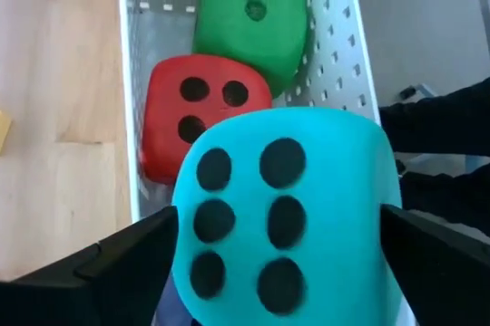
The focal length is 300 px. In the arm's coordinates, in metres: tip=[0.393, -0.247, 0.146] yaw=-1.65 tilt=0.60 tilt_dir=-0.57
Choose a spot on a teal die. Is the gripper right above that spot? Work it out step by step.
Teal die: pixel (287, 217)
Going straight down, the gripper lands at: (280, 216)
Error right in the image ≈ -0.004 m
Error up in the image ≈ 0.000 m
Image right, in the arm's axes = (cos(yaw), sin(yaw)) = (cos(-1.65), sin(-1.65)) = (-0.079, -0.997)
Image up, in the arm's axes = (-sin(yaw), cos(yaw)) = (0.997, -0.079)
Move = error right × image right + error up × image up = -0.004 × (-0.079, -0.997) + 0.000 × (0.997, -0.079) = (0.000, 0.004) m
New position = tip + move = (0.393, -0.247) + (0.000, 0.004) = (0.393, -0.243) m
Distance to move = √(0.000² + 0.004²) = 0.004 m
Lined up (within 0.02 m)? 0.004 < 0.02, so yes
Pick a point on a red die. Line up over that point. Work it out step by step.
Red die: pixel (200, 114)
Going straight down, the gripper lands at: (280, 216)
Error right in the image ≈ -0.021 m
Error up in the image ≈ 0.062 m
Image right, in the arm's axes = (cos(yaw), sin(yaw)) = (cos(-1.65), sin(-1.65)) = (-0.079, -0.997)
Image up, in the arm's axes = (-sin(yaw), cos(yaw)) = (0.997, -0.079)
Move = error right × image right + error up × image up = -0.021 × (-0.079, -0.997) + 0.062 × (0.997, -0.079) = (0.063, 0.016) m
New position = tip + move = (0.393, -0.247) + (0.063, 0.016) = (0.456, -0.231) m
Distance to move = √(0.063² + 0.016²) = 0.065 m
Lined up to begin with (within 0.02 m)? 0.065 ≥ 0.02, so no
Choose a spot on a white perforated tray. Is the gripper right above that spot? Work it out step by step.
White perforated tray: pixel (350, 62)
Going straight down, the gripper lands at: (280, 216)
Error right in the image ≈ 0.071 m
Error up in the image ≈ 0.099 m
Image right, in the arm's axes = (cos(yaw), sin(yaw)) = (cos(-1.65), sin(-1.65)) = (-0.079, -0.997)
Image up, in the arm's axes = (-sin(yaw), cos(yaw)) = (0.997, -0.079)
Move = error right × image right + error up × image up = 0.071 × (-0.079, -0.997) + 0.099 × (0.997, -0.079) = (0.093, -0.079) m
New position = tip + move = (0.393, -0.247) + (0.093, -0.079) = (0.486, -0.326) m
Distance to move = √(0.093² + (-0.079)²) = 0.122 m
Lined up (within 0.02 m)? 0.122 ≥ 0.02, so no
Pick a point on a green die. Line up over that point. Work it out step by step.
Green die: pixel (250, 33)
Going straight down, the gripper lands at: (280, 216)
Error right in the image ≈ 0.012 m (measured in the arm's xy plane; from this camera angle, the point appears left of the landing spot)
Error up in the image ≈ 0.126 m
Image right, in the arm's axes = (cos(yaw), sin(yaw)) = (cos(-1.65), sin(-1.65)) = (-0.079, -0.997)
Image up, in the arm's axes = (-sin(yaw), cos(yaw)) = (0.997, -0.079)
Move = error right × image right + error up × image up = 0.012 × (-0.079, -0.997) + 0.126 × (0.997, -0.079) = (0.125, -0.022) m
New position = tip + move = (0.393, -0.247) + (0.125, -0.022) = (0.518, -0.269) m
Distance to move = √(0.125² + (-0.022)²) = 0.127 m
Lined up to begin with (within 0.02 m)? 0.127 ≥ 0.02, so no
